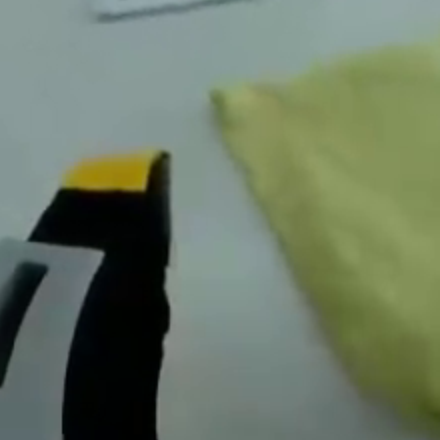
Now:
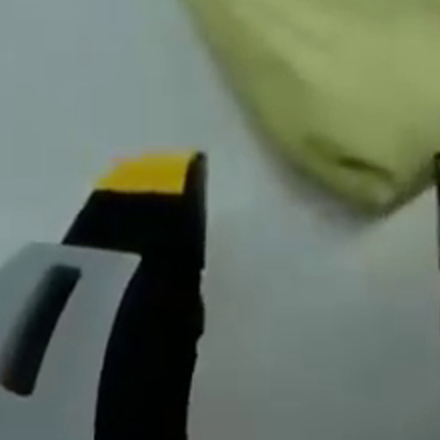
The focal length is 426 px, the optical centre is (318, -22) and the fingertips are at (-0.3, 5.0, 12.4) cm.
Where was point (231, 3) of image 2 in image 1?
[307, 205]
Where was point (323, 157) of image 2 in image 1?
[395, 375]
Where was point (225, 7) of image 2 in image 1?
[300, 212]
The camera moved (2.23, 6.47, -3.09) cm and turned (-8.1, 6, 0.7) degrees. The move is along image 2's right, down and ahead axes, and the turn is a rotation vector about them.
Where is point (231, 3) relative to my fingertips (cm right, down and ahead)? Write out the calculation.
Same point in image 1: (307, 205)
Lens distortion: too large to triangulate
Depth ≈ 21.5 cm
Right of the camera = (x - centre x) * depth / focal length = (231 - 318) * 21.5 / 426 = -4.4 cm
Down from the camera = (y - centre y) * depth / focal length = (3 - (-22)) * 21.5 / 426 = 1.3 cm
Offset = (right, down, depth) - fingertips = (-4.4, 1.3, 21.5) - (-0.3, 5.0, 12.4) = (-4.1, -3.7, 9.1) cm
Between the fingers? no
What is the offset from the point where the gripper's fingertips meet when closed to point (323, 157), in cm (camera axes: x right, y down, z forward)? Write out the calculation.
Same point in image 1: (395, 375)
Lens distortion: too large to triangulate
Depth ≈ 14.4 cm
Right of the camera ≈ 0.2 cm
Down from the camera ≈ 6.5 cm
Offset = (right, down, depth) - fingertips = (0.2, 6.5, 14.4) - (-0.3, 5.0, 12.4) = (0.5, 1.5, 2.0) cm
Between the fingers? no
